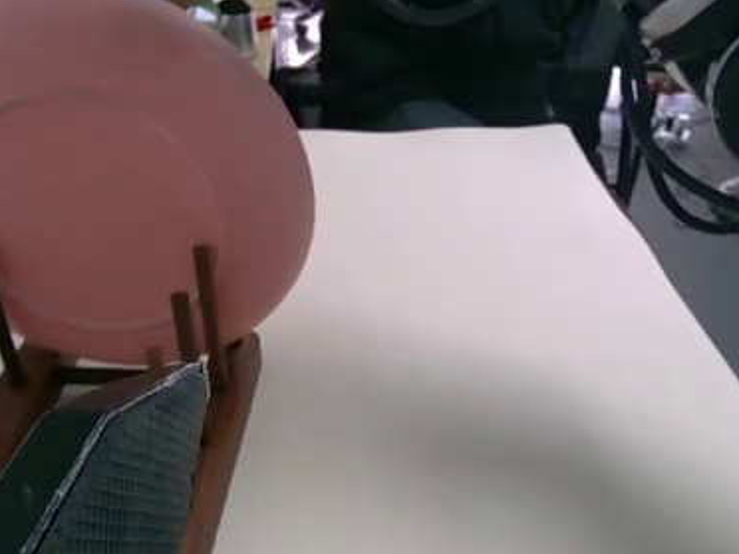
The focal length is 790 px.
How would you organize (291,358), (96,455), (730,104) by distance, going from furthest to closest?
(291,358) > (730,104) > (96,455)

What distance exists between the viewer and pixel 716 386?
0.407 m

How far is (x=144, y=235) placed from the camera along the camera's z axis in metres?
0.349

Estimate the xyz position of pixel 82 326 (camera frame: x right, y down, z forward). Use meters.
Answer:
(-0.135, 0.024, 0.376)

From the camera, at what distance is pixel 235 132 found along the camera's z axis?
0.328 m

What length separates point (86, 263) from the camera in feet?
1.174

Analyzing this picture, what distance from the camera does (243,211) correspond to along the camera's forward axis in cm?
34.2

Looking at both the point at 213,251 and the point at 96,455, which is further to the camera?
the point at 213,251

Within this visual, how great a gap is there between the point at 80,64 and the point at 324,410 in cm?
19.1

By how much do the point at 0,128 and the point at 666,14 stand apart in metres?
0.270

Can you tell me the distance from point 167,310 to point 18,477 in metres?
0.307

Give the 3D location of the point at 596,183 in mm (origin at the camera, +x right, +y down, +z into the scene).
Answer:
(185, -76, 636)

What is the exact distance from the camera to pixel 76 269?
1.179ft

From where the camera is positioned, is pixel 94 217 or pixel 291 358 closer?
pixel 94 217

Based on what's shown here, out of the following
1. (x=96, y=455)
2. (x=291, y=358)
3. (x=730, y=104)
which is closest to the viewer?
(x=96, y=455)

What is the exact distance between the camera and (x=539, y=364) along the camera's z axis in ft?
1.388

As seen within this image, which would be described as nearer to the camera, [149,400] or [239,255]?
[149,400]

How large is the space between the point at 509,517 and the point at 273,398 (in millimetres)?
136

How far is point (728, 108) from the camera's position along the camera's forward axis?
0.301 metres

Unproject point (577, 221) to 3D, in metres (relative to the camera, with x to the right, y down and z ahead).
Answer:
(0.153, -0.040, 0.574)

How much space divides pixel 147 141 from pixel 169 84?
0.026 metres

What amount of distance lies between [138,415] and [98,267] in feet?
0.964

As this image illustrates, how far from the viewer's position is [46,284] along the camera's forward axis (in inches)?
14.35
